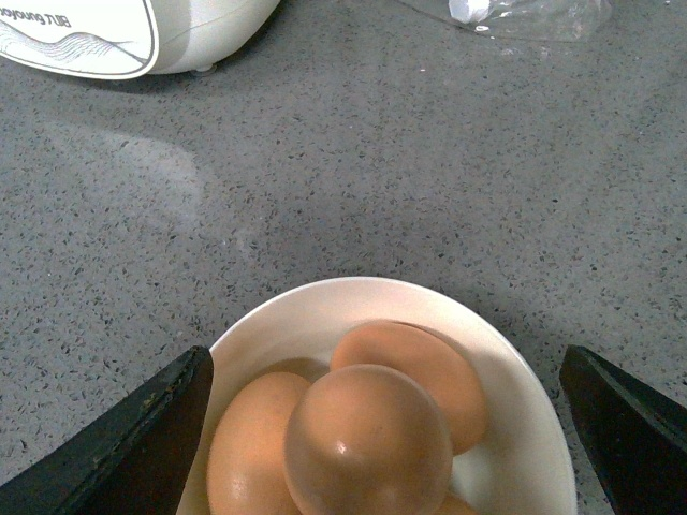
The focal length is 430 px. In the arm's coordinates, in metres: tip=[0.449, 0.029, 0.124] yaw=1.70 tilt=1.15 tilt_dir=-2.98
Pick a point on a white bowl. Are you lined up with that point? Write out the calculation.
White bowl: at (519, 472)
Where the gripper would land, going straight down: (377, 358)
Gap right in the image ≈ 0.042 m
Gap up in the image ≈ -0.017 m
Image right, in the arm's axes = (cos(yaw), sin(yaw)) = (cos(1.70), sin(1.70)) = (-0.129, 0.992)
Image up, in the arm's axes = (-sin(yaw), cos(yaw)) = (-0.992, -0.129)
Move = gap right × image right + gap up × image up = 0.042 × (-0.129, 0.992) + (-0.017) × (-0.992, -0.129) = (0.011, 0.044) m
Goal = tip + move = (0.449, 0.029) + (0.011, 0.044) = (0.460, 0.073) m
Length of the move = √(0.011² + 0.044²) = 0.045 m
Lined up (within 0.02 m)? 0.045 ≥ 0.02, so no
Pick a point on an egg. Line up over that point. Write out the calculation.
Egg: at (368, 437)
Where the gripper would land, going straight down: (377, 358)
Gap right in the image ≈ -0.002 m
Gap up in the image ≈ -0.019 m
Image right, in the arm's axes = (cos(yaw), sin(yaw)) = (cos(1.70), sin(1.70)) = (-0.129, 0.992)
Image up, in the arm's axes = (-sin(yaw), cos(yaw)) = (-0.992, -0.129)
Move = gap right × image right + gap up × image up = -0.002 × (-0.129, 0.992) + (-0.019) × (-0.992, -0.129) = (0.019, 0.000) m
Goal = tip + move = (0.449, 0.029) + (0.019, 0.000) = (0.468, 0.029) m
Length of the move = √(0.019² + 0.000²) = 0.019 m
Lined up already (within 0.02 m)? 0.019 < 0.02, so yes
